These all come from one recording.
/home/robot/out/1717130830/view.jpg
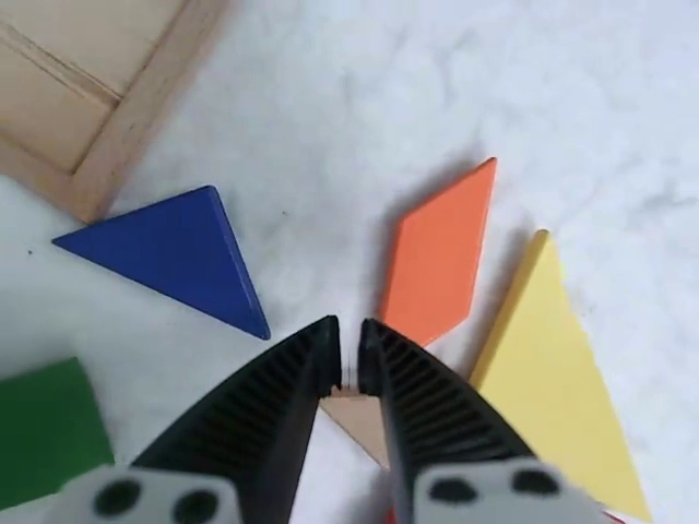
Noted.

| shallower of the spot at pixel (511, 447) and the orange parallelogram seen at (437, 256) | the spot at pixel (511, 447) |
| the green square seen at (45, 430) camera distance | 137 mm |
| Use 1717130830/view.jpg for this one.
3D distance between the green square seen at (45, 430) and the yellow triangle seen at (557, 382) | 149 mm |
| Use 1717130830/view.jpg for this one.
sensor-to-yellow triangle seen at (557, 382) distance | 151 mm |
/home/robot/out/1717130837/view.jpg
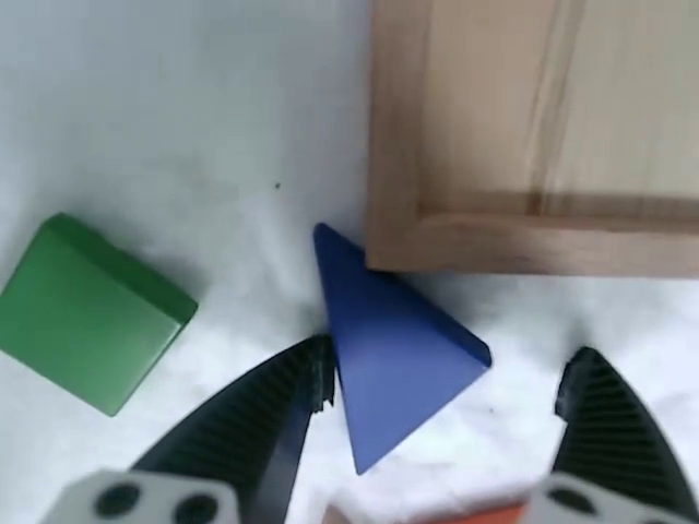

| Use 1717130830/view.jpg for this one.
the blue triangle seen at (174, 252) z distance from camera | 141 mm |
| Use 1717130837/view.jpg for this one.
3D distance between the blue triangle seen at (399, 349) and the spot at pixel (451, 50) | 59 mm |
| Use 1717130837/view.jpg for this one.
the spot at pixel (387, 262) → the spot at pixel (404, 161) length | 20 mm |
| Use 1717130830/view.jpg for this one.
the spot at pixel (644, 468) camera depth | 162 mm |
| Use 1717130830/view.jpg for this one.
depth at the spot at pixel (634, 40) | 153 mm |
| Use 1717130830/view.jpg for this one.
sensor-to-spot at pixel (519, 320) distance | 146 mm |
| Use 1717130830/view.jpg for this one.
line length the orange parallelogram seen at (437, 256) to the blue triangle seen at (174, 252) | 77 mm |
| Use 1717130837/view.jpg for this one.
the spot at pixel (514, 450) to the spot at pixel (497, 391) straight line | 19 mm |
